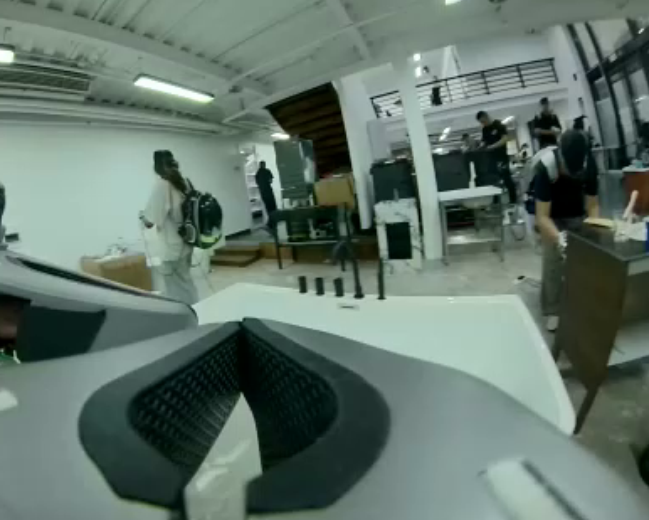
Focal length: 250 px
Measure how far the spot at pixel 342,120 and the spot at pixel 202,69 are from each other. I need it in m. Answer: About 2.77 m.
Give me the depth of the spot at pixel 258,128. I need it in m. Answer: About 4.58 m.
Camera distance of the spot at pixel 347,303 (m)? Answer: About 1.29 m.
